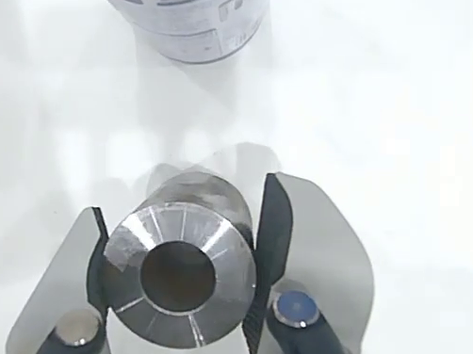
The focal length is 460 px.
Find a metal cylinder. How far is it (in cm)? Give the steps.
Position in the image: (178, 272)
Opposite edges: (105, 259), (253, 259)
Size in pixels = 253 - 105 = 148 px
Real size ≈ 3.3 cm
Depth = focal length * real size / size in pixels = 460 * 3.3 / 148 = 10.3 cm
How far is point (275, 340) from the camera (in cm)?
8.2
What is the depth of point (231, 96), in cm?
15.4
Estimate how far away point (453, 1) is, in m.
0.14
